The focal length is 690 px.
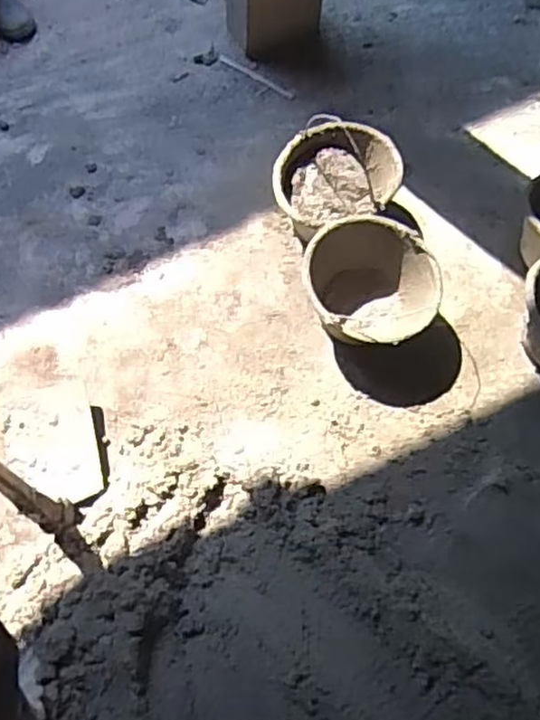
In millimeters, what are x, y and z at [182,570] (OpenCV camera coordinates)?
(-151, 355, 1182)

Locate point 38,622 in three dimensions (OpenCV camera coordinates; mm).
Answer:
(-389, 438, 1154)

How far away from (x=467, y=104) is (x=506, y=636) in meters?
1.158

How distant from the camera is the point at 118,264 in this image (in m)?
1.452

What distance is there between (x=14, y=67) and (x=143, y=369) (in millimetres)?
867

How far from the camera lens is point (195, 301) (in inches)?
56.23

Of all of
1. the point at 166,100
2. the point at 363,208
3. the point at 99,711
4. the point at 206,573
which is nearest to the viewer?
the point at 99,711

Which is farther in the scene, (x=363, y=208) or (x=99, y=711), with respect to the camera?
(x=363, y=208)

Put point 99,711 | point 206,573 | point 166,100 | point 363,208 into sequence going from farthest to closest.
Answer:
point 166,100 → point 363,208 → point 206,573 → point 99,711

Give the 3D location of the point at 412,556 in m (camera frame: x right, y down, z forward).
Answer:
(0.243, 0.340, 1.237)

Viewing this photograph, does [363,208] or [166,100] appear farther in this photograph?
[166,100]

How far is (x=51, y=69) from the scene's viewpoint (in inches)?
64.35

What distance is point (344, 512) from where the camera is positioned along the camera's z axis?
1261mm

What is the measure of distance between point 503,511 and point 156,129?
1086 mm

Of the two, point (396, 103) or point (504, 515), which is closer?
point (504, 515)

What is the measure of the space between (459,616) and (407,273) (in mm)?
612

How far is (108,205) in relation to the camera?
58.97 inches

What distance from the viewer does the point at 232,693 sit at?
3.649ft

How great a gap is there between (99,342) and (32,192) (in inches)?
15.93

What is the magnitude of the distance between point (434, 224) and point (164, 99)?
0.685m

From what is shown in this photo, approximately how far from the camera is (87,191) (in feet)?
4.940

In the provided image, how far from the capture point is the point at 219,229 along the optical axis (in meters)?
1.488

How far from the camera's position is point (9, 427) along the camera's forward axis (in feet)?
4.236
